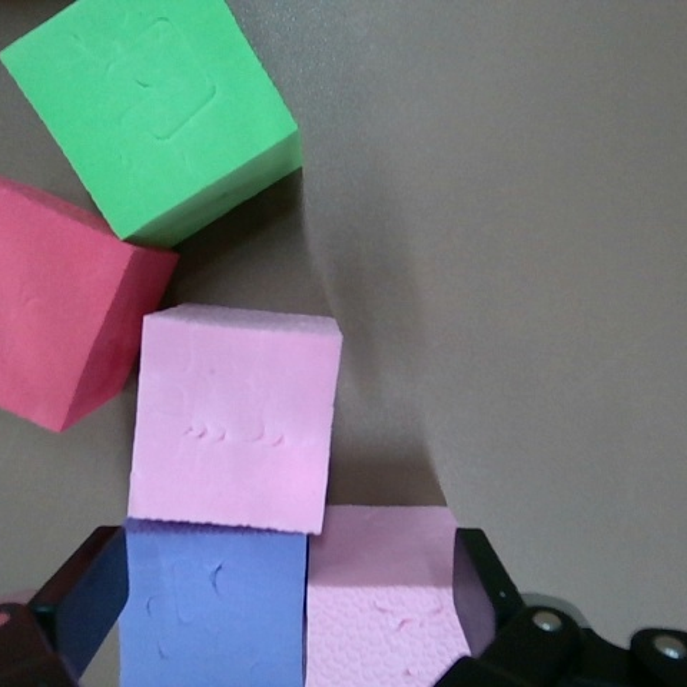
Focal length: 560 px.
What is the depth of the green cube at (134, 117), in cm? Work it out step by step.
True size ≈ 5.9 cm
Endpoints: (69, 158), (250, 45)
Apparent size = √((250 − 69)² + (158 − 45)²) = 213 px
Distance from the camera = focal length × true size ÷ apparent size = 560 × 5.9 ÷ 213 = 15.5 cm
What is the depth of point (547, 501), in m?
0.239
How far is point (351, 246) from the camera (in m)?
0.221
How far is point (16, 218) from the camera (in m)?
0.158
